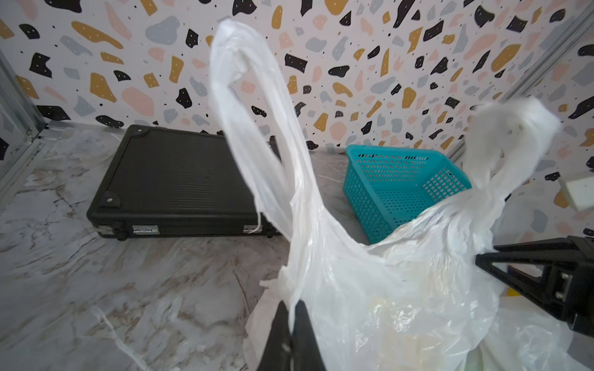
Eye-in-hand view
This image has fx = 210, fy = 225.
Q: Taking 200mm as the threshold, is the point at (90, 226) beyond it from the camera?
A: yes
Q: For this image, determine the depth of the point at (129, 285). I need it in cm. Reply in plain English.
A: In camera coordinates, the point at (129, 285) has a depth of 29cm.
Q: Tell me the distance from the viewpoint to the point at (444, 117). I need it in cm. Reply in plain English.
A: The distance from the camera to the point at (444, 117) is 65cm.
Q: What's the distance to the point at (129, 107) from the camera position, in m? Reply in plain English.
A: The distance between the lens and the point at (129, 107) is 0.43m.
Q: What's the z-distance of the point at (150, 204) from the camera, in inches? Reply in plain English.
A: The point at (150, 204) has a depth from the camera of 12in.
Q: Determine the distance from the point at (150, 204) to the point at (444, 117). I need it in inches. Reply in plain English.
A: The actual distance between the point at (150, 204) and the point at (444, 117) is close to 31in.
